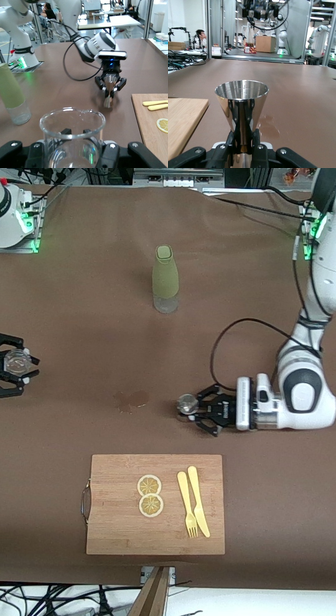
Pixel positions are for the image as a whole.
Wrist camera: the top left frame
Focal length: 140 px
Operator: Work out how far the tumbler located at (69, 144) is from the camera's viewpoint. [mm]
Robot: The tumbler located at (69, 144) sits about 100 mm away.
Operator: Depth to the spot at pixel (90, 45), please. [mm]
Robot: Its depth is about 589 mm.
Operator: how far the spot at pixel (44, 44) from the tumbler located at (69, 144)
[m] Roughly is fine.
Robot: Roughly 1.60 m.
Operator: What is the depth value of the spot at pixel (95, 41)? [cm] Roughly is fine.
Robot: That's 57 cm.
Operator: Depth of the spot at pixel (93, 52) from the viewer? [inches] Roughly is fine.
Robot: 23 in from the camera.
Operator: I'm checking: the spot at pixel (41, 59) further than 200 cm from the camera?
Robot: No
